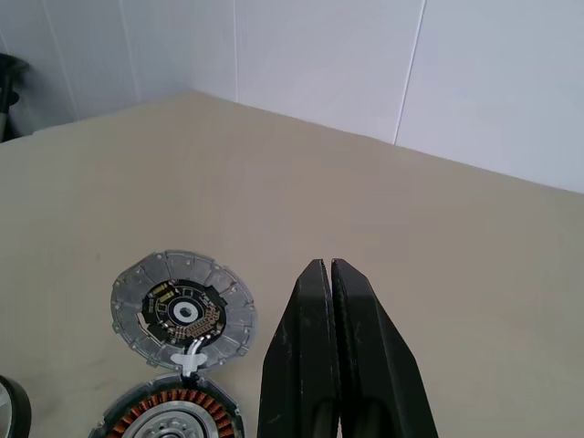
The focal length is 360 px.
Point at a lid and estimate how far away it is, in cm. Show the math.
Pixel: (183, 310)
Opposite edges: (112, 291), (254, 333)
Size in the image = √((254 − 112)² + (333 − 291)²) = 148 px
Physical size ≈ 8.9 cm
Depth = focal length × physical size ÷ size in the image = 360 × 8.9 ÷ 148 = 21.6 cm
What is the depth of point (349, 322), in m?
0.073
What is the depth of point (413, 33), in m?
0.500
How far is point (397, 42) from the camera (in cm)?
51.7
